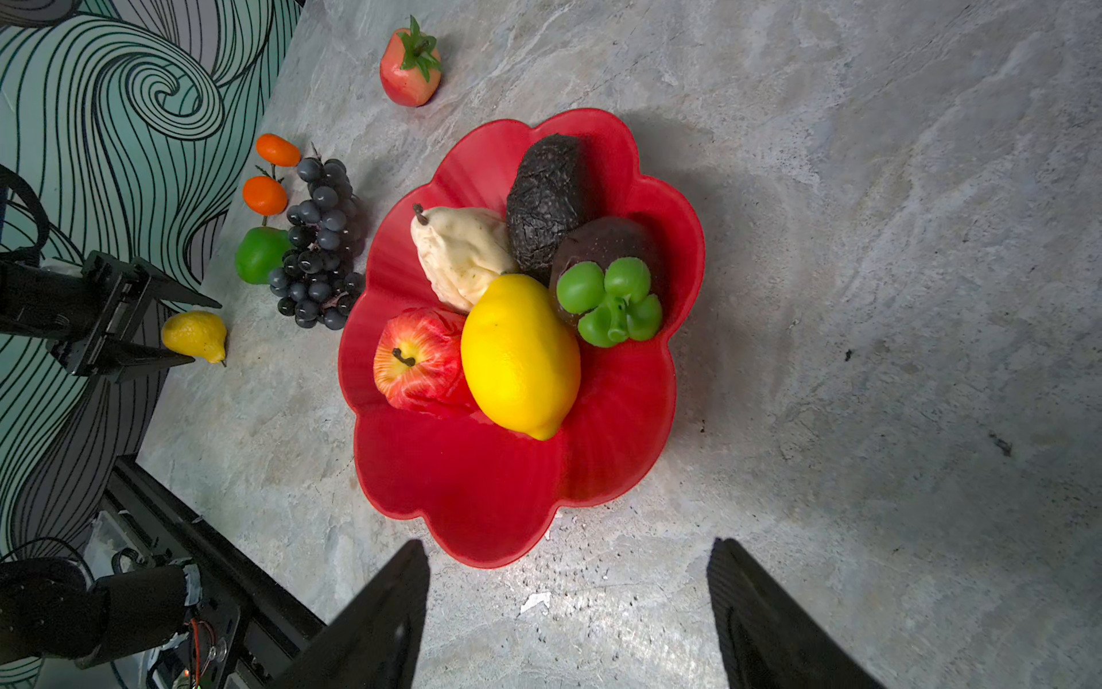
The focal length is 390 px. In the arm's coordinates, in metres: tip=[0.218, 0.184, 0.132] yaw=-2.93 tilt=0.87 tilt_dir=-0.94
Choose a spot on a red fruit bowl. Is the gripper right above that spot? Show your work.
Red fruit bowl: pixel (476, 476)
Spot straight below the gripper: (669, 516)
Offset right in the picture ≈ -0.114 m
Offset up in the picture ≈ 0.018 m
Picture right, in the arm's axes = (cos(yaw), sin(yaw)) = (cos(-2.93), sin(-2.93)) = (-0.978, -0.210)
Picture up, in the arm's axes = (-sin(yaw), cos(yaw)) = (0.210, -0.978)
Move = offset right × picture right + offset up × picture up = -0.114 × (-0.978, -0.210) + 0.018 × (0.210, -0.978) = (0.115, 0.006) m
Target = tip + move = (0.218, 0.184) + (0.115, 0.006) = (0.333, 0.190) m
Distance to move = √(0.115² + 0.006²) = 0.115 m
Lined up (within 0.02 m)? 0.115 ≥ 0.02, so no
